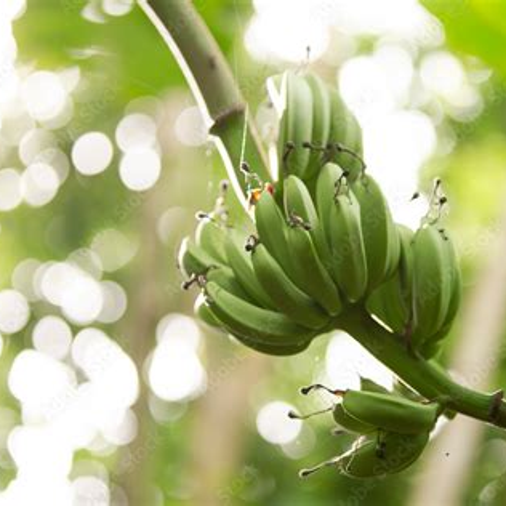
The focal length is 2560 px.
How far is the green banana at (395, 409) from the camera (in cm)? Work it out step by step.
Opposite edges: (340, 402), (436, 423)
Real span ≈ 9.4 cm
Span in pixels = √((436 - 340)² + (423 - 402)²) = 98 px
Depth = focal length × real span / span in pixels = 2560 × 9.4 / 98 = 245.6 cm
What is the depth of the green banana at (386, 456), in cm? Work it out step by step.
Opposite edges: (340, 465), (425, 447)
Real span ≈ 8.5 cm
Span in pixels = √((425 - 340)² + (465 - 447)²) = 87 px
Depth = focal length × real span / span in pixels = 2560 × 8.5 / 87 = 250.1 cm
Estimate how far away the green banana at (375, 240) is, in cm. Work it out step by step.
Opposite edges: (364, 174), (380, 284)
Real span ≈ 11.0 cm
Span in pixels = √((380 - 364)² + (284 - 174)²) = 111 px
Depth = focal length × real span / span in pixels = 2560 × 11.0 / 111 = 253.7 cm
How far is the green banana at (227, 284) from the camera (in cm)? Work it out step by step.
Opposite edges: (205, 276), (251, 301)
Real span ≈ 5.2 cm
Span in pixels = √((251 - 205)² + (301 - 276)²) = 52 px
Depth = focal length × real span / span in pixels = 2560 × 5.2 / 52 = 256.0 cm
